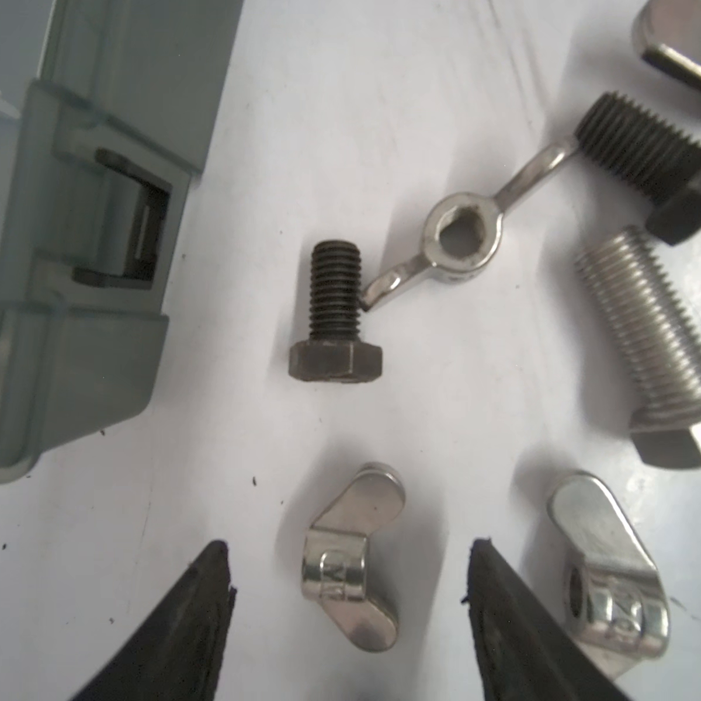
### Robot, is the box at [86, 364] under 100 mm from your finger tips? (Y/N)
Y.

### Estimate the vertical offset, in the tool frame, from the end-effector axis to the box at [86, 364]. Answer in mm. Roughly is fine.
44 up

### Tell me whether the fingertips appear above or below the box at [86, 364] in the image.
Below.

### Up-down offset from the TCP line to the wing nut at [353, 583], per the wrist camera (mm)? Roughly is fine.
11 down

